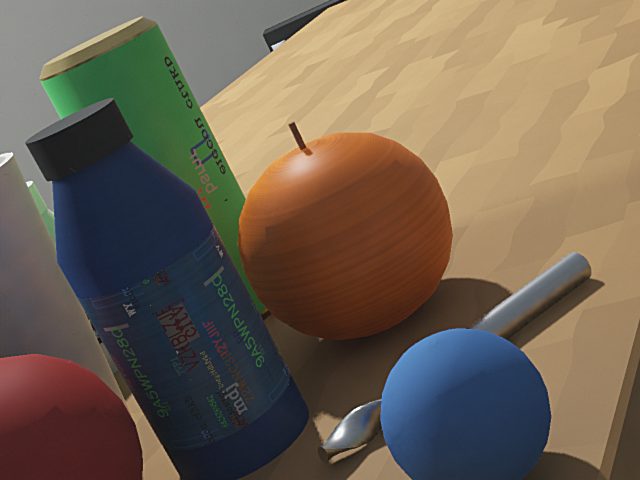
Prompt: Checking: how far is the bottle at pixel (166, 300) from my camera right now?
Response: 32.8 cm

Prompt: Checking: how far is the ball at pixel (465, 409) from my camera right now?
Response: 25.6 cm

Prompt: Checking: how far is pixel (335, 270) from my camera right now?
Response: 36.4 cm

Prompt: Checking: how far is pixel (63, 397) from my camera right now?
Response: 31.6 cm

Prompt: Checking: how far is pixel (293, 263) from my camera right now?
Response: 36.7 cm

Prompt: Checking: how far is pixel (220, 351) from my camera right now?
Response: 33.6 cm

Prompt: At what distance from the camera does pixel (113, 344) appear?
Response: 33.8 cm

